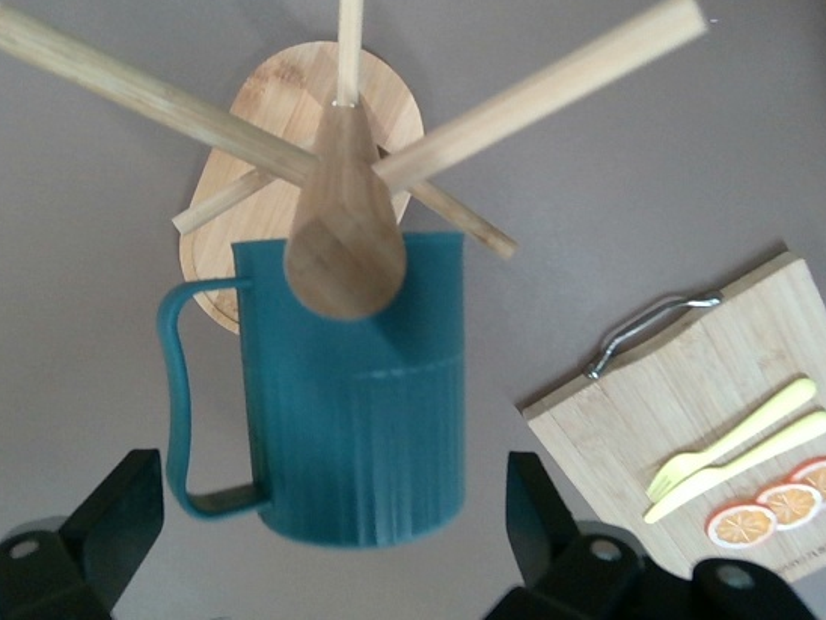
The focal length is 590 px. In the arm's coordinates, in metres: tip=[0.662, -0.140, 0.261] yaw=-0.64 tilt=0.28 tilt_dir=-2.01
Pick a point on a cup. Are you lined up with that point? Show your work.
Cup: pixel (357, 408)
Spot straight below the gripper: (334, 477)
Offset right in the image ≈ 0.008 m
Offset up in the image ≈ 0.020 m
Image right, in the arm's axes = (cos(yaw), sin(yaw)) = (cos(-0.64), sin(-0.64)) = (0.802, -0.597)
Image up, in the arm's axes = (-sin(yaw), cos(yaw)) = (0.597, 0.802)
Move = offset right × image right + offset up × image up = 0.008 × (0.802, -0.597) + 0.020 × (0.597, 0.802) = (0.018, 0.011) m
Target = tip + move = (0.662, -0.140) + (0.018, 0.011) = (0.680, -0.129) m
Length of the move = √(0.018² + 0.011²) = 0.021 m
Lined up (within 0.02 m)? 0.021 ≥ 0.02, so no
